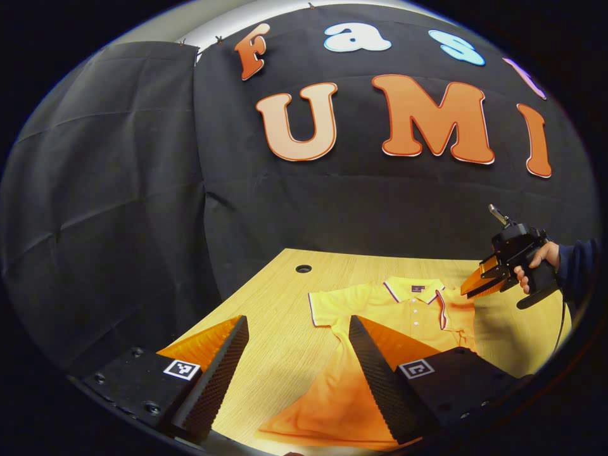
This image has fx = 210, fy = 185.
Q: Pixel x=434, y=287 to the shirt at x=399, y=316, how far? (Unit: cm) Return JSON.
A: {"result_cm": 16.0}
Q: Looking at this photo, is pixel x=166, y=208 or the shirt at x=399, y=316 farther from where the picture was taken? Return JSON.
A: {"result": "pixel x=166, y=208"}
Q: Tell me the distance between pixel x=166, y=208 and pixel x=387, y=103. (Unit: cm) Return JSON.
A: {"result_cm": 84.8}
